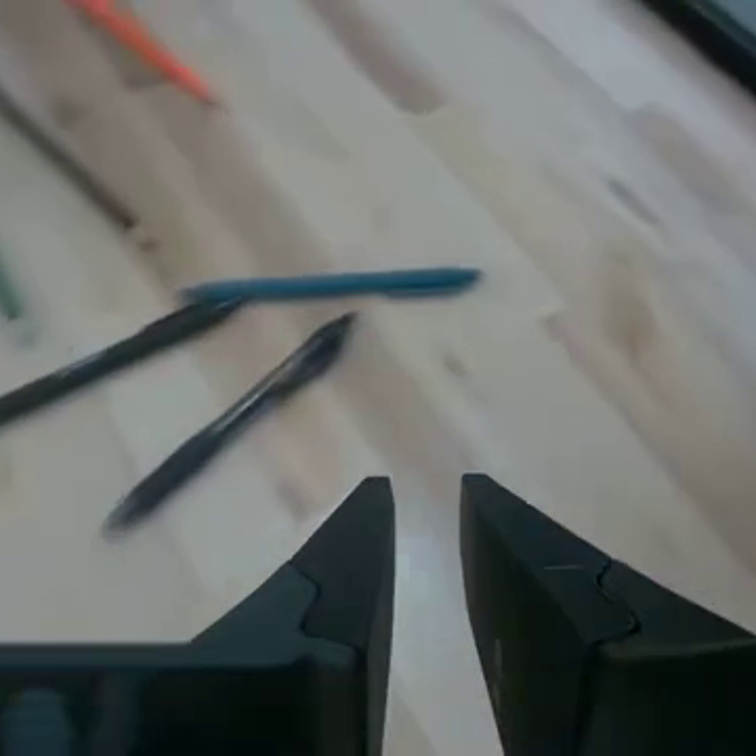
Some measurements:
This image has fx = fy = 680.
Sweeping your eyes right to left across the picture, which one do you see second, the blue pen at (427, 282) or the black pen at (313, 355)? the black pen
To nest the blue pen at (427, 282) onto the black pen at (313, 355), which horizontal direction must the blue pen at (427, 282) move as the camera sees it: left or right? left
